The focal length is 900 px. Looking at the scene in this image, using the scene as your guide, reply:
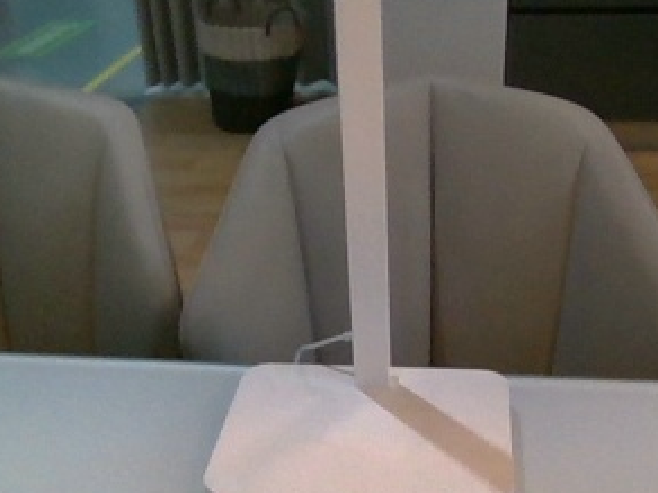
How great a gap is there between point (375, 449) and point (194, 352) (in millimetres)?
281

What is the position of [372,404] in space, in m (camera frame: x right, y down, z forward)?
(0.037, 0.132, 0.741)

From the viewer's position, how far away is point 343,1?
616 millimetres

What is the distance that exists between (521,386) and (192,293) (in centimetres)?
34.6

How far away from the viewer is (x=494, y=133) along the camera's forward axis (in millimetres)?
895

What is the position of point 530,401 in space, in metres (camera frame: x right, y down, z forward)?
(0.176, 0.135, 0.764)

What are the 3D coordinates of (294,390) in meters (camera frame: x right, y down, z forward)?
(-0.029, 0.124, 0.764)

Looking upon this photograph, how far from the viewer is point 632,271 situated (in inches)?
32.93

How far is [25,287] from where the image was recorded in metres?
1.007

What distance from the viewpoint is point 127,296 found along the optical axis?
0.959 m

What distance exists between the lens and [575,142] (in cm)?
88.2

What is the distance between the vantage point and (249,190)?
91.8 cm

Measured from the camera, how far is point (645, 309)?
2.710 ft

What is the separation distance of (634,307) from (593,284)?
5.0cm

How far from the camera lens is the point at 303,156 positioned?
91.0 centimetres

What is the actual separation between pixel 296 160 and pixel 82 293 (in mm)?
282
